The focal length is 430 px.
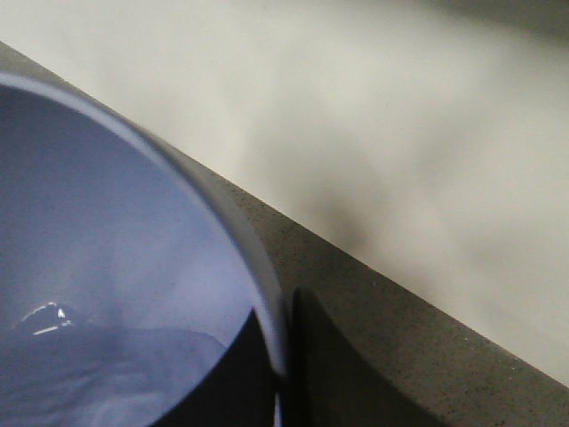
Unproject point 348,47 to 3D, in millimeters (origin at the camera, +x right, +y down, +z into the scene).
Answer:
(40, -102, 285)

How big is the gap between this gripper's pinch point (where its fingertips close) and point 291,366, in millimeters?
24

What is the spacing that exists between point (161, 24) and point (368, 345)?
0.339m

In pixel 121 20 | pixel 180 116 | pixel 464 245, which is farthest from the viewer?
pixel 180 116

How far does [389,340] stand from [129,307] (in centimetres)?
28.2

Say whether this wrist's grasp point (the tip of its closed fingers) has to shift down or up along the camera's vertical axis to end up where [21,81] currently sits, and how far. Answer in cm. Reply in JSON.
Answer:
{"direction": "up", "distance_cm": 6.0}

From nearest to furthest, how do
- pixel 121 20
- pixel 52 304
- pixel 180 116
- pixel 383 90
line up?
pixel 52 304 < pixel 383 90 < pixel 121 20 < pixel 180 116

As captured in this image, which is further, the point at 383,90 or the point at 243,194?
the point at 243,194

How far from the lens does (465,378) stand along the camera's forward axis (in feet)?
1.167

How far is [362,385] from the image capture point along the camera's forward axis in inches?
2.81

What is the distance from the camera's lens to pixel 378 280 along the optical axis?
0.421m

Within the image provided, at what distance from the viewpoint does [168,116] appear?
0.510 m

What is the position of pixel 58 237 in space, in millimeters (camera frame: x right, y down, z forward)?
(-78, 11, 148)

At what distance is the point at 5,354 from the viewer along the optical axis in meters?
0.149

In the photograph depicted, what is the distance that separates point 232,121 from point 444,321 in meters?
0.272

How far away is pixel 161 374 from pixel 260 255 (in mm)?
66

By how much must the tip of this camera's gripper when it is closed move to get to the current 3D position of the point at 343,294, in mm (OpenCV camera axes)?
(52, 53, 295)

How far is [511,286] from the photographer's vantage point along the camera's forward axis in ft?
1.114

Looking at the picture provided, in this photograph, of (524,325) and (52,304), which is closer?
(52,304)

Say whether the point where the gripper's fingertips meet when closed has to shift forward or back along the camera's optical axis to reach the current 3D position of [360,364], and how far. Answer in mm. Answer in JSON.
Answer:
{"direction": "back", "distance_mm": 38}

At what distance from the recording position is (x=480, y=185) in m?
0.294

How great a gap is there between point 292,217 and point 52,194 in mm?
350

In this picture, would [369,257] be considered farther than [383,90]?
Yes

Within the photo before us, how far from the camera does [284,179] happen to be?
0.443 metres

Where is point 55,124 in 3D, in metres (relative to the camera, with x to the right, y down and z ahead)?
(-0.064, -0.022, 0.122)

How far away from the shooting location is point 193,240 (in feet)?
0.450
